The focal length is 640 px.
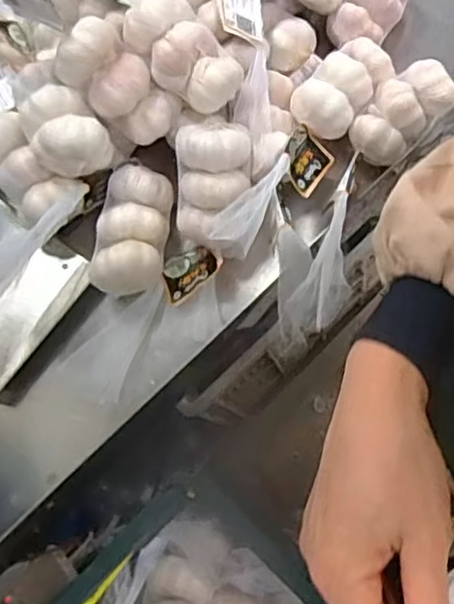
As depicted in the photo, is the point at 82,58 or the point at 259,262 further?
the point at 259,262

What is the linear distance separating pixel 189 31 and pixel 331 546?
1.374 feet

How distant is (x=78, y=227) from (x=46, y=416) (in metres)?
0.171

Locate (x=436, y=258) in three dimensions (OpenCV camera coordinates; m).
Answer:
(0.108, -0.023, 0.315)

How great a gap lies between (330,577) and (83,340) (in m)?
0.354

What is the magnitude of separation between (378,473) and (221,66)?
0.367m

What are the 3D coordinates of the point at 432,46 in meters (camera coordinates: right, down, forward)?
(0.216, -0.271, 0.623)

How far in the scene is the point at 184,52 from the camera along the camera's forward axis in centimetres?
52.6

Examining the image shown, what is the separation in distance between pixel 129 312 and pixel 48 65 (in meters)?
0.231

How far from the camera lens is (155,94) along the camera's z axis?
1.829 feet

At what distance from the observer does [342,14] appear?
1.913 ft

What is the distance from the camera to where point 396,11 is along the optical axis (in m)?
0.595

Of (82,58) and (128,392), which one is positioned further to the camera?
(128,392)

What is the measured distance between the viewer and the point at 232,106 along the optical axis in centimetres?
57.2

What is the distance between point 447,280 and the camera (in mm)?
318

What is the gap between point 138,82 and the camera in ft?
1.791

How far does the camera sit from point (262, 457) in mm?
1286

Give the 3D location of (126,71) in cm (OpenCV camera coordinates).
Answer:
(-8.4, -19.9, 54.5)

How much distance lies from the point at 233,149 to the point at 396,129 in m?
0.150

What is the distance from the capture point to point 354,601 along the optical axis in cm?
30.2
